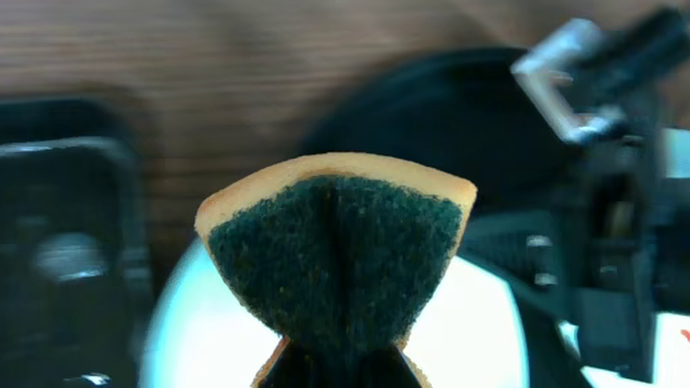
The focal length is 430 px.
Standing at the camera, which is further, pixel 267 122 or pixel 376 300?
pixel 267 122

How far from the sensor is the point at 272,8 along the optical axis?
26.0cm

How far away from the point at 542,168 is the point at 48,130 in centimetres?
28.2

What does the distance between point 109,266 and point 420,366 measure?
0.547 feet

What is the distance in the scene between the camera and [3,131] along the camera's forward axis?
195 millimetres

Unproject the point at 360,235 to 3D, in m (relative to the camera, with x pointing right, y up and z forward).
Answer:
(0.003, -0.008, 0.081)

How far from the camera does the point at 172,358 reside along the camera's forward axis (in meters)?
0.199

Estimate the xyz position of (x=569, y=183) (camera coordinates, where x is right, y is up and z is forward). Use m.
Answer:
(0.098, 0.005, 0.190)

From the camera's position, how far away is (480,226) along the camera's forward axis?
220 mm

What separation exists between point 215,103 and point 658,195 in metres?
0.213

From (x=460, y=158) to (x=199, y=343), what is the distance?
180mm

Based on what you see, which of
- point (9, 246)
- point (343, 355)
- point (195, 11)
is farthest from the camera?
point (195, 11)

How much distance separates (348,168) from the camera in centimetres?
8.5

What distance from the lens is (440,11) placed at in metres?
0.293

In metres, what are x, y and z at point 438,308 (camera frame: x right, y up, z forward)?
(0.052, -0.063, 0.242)

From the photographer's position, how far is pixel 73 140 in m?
0.211

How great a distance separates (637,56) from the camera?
0.529 feet

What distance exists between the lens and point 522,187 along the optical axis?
0.275 m

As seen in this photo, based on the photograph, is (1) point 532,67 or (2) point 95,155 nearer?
(1) point 532,67

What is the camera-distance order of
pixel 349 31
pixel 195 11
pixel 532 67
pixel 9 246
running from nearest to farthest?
1. pixel 532 67
2. pixel 9 246
3. pixel 195 11
4. pixel 349 31

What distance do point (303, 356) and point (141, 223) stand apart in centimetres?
16.9
